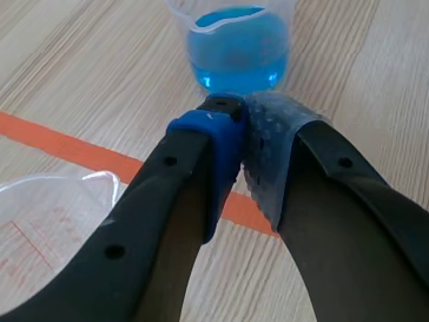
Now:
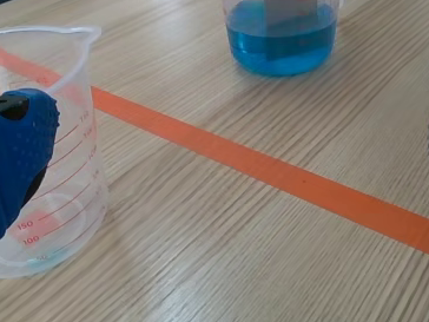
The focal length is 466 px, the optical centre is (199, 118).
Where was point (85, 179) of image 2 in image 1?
hidden
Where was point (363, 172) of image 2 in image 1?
hidden
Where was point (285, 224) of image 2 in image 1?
[297, 278]
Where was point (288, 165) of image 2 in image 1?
hidden
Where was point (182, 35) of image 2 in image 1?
[132, 46]
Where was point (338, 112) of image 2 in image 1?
hidden
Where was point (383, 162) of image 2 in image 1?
hidden
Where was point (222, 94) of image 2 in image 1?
hidden
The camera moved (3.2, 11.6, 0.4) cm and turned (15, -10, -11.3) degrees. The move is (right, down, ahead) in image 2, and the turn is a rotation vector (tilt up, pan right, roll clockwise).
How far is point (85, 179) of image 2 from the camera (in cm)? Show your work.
Match in image 1: hidden, so can't triangulate
Depth ≈ 19.5 cm
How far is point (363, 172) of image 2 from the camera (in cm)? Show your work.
Match in image 1: hidden, so can't triangulate
Depth ≈ 23.5 cm
